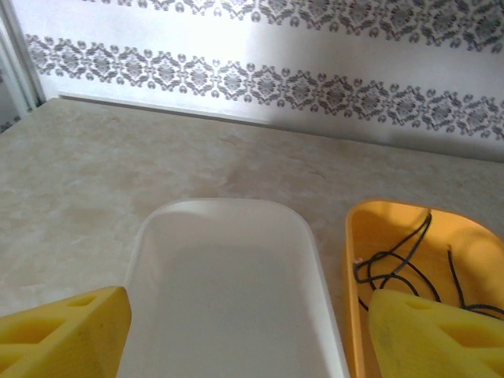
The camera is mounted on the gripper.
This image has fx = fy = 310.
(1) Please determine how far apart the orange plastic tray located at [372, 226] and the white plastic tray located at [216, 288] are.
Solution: 188 mm
